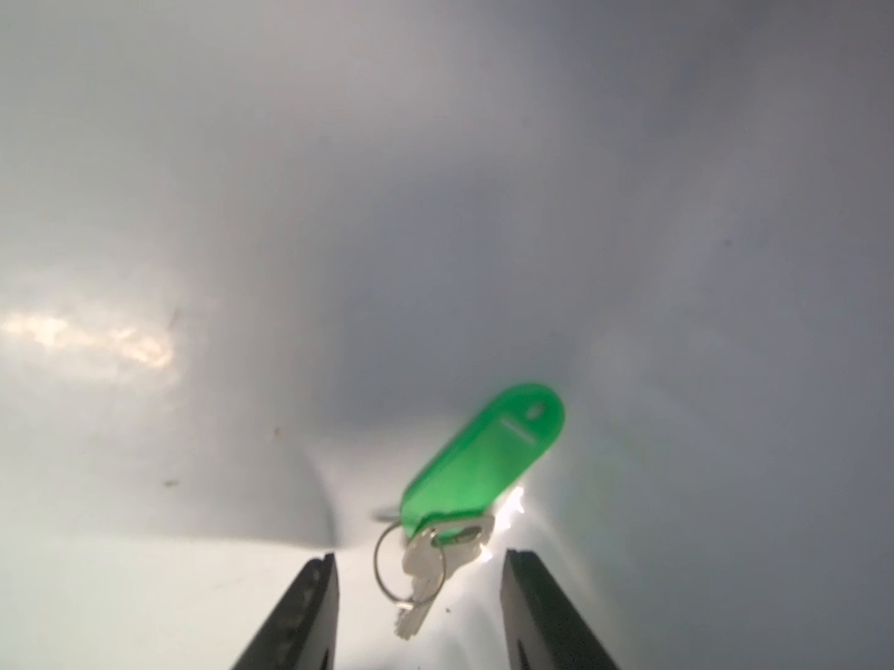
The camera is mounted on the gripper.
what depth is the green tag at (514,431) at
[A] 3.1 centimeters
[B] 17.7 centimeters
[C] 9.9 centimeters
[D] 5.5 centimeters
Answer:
C
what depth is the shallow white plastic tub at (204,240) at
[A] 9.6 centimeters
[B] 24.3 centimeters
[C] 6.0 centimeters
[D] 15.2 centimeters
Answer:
C
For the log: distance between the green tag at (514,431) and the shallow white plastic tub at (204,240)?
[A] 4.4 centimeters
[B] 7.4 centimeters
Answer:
B
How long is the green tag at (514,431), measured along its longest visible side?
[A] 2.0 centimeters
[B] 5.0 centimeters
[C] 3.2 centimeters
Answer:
B
